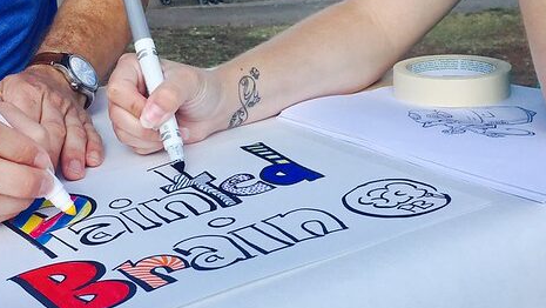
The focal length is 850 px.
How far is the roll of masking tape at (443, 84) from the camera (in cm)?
109.6
